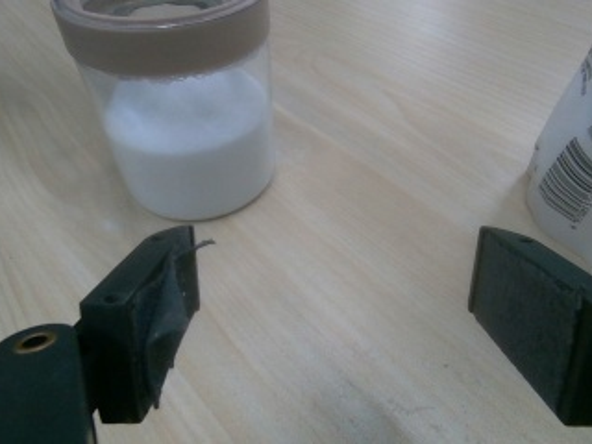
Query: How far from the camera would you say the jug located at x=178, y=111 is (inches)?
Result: roughly 6.1 inches
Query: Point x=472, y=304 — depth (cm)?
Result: roughly 9.7 centimeters
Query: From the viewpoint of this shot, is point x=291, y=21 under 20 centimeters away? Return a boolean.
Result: false
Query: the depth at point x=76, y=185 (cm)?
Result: roughly 21.5 centimeters
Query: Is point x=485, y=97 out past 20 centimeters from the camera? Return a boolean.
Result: true
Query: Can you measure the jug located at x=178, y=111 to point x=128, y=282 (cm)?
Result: roughly 10.0 centimeters
